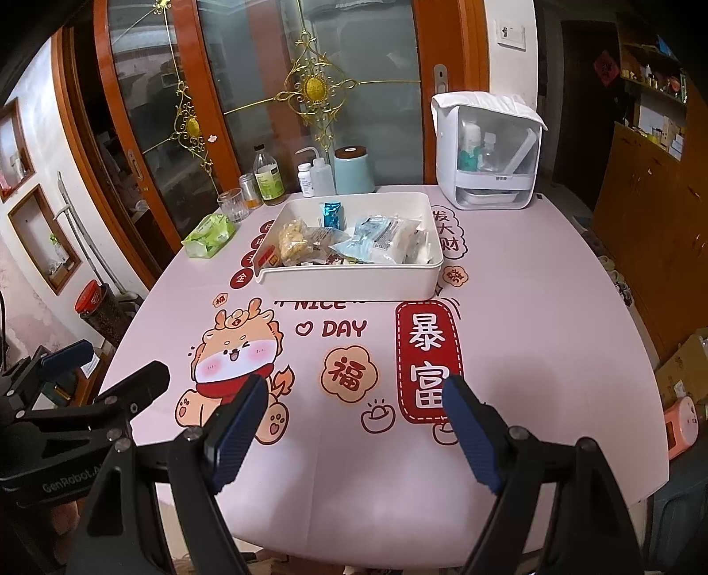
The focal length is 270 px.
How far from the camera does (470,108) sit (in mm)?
426

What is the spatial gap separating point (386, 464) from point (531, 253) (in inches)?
19.61

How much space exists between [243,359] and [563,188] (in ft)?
11.005

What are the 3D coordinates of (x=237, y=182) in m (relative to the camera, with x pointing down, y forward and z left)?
(-0.404, 0.772, 0.389)

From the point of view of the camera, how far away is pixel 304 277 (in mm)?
414

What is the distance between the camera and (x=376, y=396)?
0.340 meters

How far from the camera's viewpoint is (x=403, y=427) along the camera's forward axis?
306 millimetres

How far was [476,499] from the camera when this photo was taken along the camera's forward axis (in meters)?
0.229

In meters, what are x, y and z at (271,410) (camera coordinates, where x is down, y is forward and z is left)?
(0.146, 0.340, 0.115)

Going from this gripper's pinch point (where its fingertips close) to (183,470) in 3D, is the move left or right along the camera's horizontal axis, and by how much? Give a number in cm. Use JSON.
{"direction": "left", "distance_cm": 5.3}

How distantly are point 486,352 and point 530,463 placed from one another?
32.8 centimetres

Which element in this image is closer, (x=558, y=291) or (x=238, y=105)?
(x=558, y=291)

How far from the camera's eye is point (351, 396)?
13.54 inches

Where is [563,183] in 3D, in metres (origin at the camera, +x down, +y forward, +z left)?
(-1.387, 2.177, -2.401)

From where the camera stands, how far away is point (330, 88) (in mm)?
561

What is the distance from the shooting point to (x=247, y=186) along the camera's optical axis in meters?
0.705

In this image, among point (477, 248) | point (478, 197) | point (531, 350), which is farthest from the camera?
point (478, 197)

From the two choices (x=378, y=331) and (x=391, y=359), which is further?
(x=378, y=331)

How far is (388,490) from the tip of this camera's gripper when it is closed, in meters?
0.222

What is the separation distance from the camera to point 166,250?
1.226 meters

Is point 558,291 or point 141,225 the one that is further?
point 141,225

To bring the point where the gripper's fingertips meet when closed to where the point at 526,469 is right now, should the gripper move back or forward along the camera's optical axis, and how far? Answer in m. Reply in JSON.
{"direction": "back", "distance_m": 0.070}

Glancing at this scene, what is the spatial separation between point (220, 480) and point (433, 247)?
0.444 m

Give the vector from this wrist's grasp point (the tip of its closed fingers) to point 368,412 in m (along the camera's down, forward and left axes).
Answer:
(0.102, 0.197, -0.017)

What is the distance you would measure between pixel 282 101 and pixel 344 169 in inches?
11.50

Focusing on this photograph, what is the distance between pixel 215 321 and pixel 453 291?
0.439 m

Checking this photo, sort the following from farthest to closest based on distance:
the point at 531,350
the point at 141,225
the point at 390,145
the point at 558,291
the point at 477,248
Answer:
the point at 141,225 → the point at 390,145 → the point at 477,248 → the point at 558,291 → the point at 531,350
